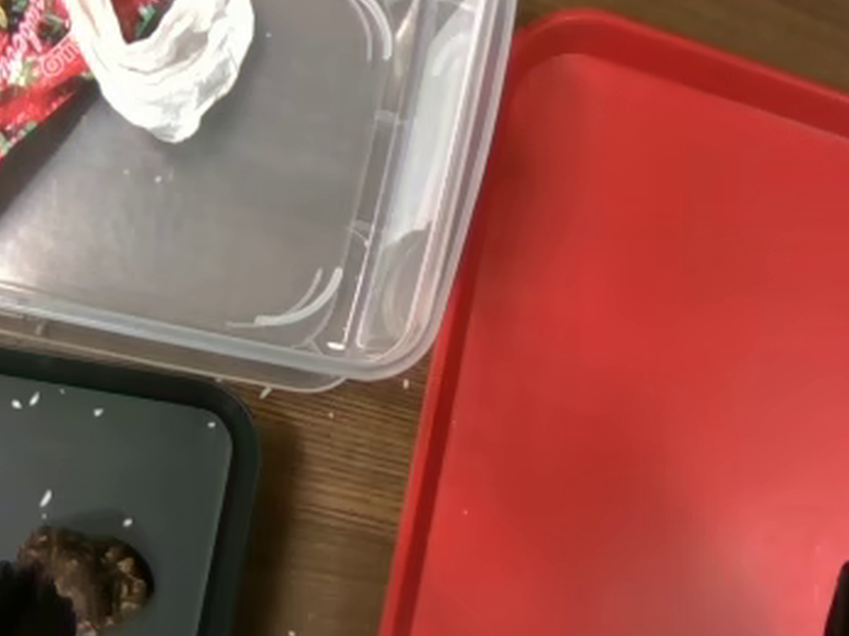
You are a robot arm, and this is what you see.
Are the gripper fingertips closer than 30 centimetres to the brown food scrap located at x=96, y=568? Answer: Yes
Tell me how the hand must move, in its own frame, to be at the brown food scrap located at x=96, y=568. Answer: Left 11.8 centimetres; down 11.9 centimetres; forward 13.1 centimetres
